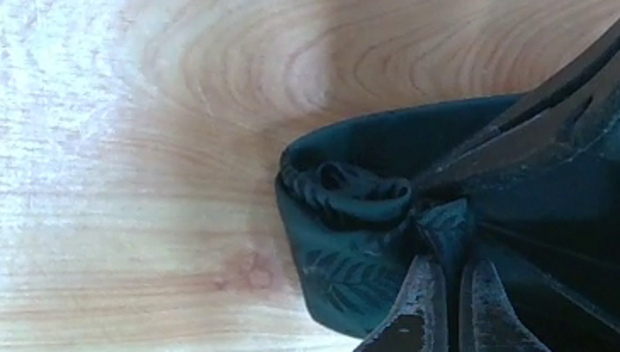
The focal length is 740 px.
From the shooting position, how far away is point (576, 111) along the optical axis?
10.9 cm

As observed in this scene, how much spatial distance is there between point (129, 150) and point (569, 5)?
11.1cm

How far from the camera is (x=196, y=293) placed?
183 millimetres

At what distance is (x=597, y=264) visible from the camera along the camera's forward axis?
0.13 m

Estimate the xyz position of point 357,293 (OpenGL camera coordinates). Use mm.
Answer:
(10, -24, -152)

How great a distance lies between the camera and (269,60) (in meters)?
0.17

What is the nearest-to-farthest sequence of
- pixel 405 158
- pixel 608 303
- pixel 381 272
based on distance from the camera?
pixel 608 303
pixel 381 272
pixel 405 158

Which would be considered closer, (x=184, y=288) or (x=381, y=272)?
(x=381, y=272)

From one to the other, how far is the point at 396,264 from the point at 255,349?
58mm

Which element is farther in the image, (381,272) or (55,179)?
(55,179)

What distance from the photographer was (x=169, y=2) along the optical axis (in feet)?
0.54

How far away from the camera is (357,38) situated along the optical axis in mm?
173

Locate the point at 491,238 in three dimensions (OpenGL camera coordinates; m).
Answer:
(0.035, -0.012, -0.139)

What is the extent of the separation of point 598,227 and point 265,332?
9.4cm

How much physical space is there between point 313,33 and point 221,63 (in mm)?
21

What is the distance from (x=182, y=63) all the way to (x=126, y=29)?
1.3 cm

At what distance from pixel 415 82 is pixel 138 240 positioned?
2.90 inches

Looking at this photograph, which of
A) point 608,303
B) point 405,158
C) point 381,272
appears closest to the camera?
point 608,303

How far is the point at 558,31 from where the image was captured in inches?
7.12

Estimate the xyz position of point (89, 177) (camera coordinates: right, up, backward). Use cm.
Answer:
(-4.7, 0.0, -17.2)

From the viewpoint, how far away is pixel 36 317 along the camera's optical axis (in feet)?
0.58

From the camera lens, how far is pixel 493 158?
0.13 m
